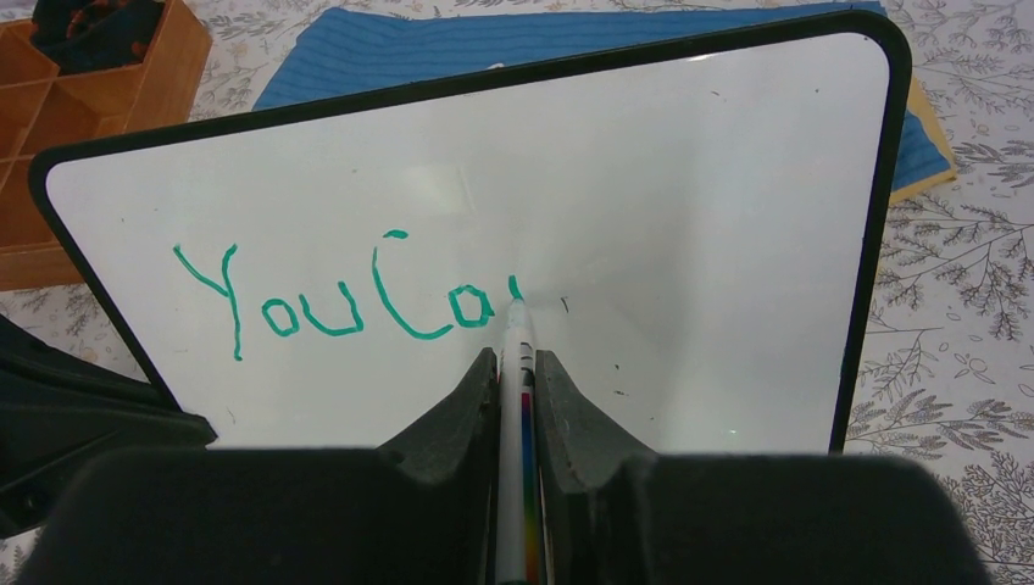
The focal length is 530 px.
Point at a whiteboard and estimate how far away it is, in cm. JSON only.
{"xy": [655, 188], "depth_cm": 17.9}
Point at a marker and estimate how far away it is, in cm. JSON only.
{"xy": [518, 530], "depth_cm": 9.2}
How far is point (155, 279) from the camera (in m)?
0.209
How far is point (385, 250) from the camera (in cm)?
19.6
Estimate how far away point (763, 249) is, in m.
0.186
